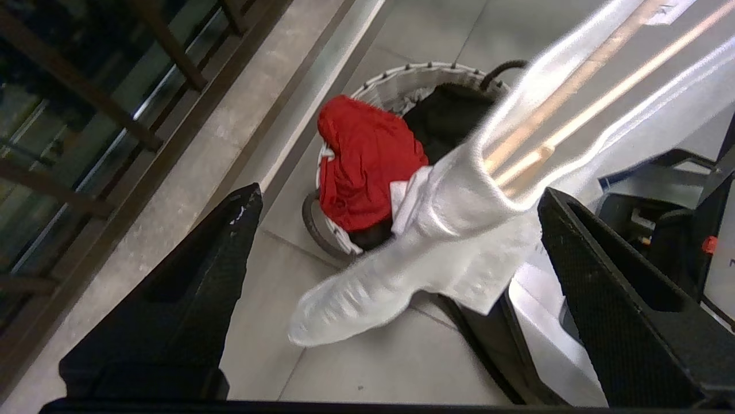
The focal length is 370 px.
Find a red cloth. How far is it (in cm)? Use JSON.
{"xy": [368, 135], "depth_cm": 56.6}
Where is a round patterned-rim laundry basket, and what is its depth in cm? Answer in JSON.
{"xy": [383, 91], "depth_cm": 68.0}
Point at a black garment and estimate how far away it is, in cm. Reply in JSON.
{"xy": [443, 118], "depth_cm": 63.0}
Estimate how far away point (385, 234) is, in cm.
59.2
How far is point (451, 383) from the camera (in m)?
0.812
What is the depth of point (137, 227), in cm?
64.7
